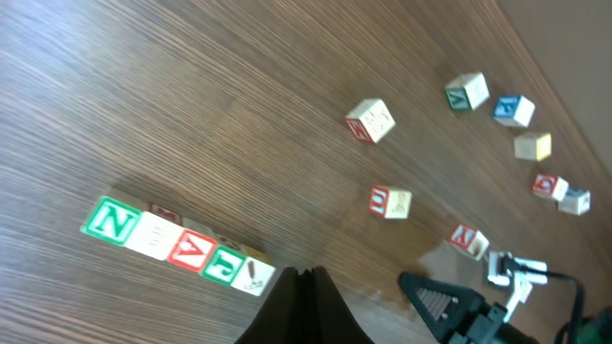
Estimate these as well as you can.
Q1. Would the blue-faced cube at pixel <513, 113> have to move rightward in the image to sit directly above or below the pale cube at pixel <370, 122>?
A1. no

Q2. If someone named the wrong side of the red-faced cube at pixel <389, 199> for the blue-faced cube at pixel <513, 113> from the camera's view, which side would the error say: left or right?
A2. left

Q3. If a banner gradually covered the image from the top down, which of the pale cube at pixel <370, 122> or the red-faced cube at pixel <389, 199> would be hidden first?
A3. the pale cube

